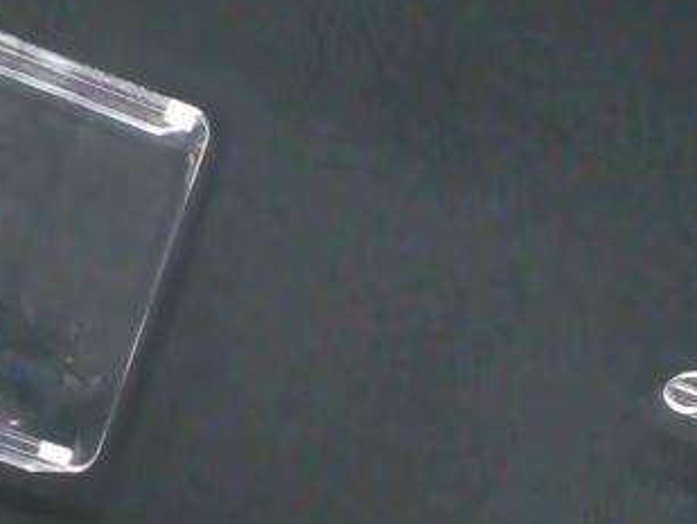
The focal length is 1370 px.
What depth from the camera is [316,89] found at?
35.1 cm

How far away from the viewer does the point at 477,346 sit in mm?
335

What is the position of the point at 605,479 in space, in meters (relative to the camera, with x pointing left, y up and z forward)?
(-0.061, -0.052, 0.332)

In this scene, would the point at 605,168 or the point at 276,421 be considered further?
the point at 605,168

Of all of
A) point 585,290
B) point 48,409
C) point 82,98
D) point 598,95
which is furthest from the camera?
point 598,95

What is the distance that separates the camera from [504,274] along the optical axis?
34.6 centimetres

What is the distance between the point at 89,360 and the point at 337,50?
10.9cm

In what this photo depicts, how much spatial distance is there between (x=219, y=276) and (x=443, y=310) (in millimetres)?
56

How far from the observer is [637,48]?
389 mm

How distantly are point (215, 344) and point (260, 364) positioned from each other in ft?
0.04

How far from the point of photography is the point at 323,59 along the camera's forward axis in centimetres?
35.5

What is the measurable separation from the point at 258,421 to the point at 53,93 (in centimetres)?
9.2

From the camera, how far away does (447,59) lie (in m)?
0.37

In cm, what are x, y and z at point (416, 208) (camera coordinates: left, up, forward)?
(-1.7, 1.3, 34.6)

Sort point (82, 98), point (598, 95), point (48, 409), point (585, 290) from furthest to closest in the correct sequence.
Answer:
1. point (598, 95)
2. point (585, 290)
3. point (82, 98)
4. point (48, 409)

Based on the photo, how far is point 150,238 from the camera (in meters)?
0.32

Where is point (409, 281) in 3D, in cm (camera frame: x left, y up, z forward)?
(-1.5, -0.5, 33.7)

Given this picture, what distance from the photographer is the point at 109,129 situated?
325mm

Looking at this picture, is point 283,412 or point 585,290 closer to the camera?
point 283,412

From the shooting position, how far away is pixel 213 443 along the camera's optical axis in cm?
30.4

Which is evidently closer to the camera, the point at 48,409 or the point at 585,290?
the point at 48,409

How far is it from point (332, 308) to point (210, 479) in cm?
5.3
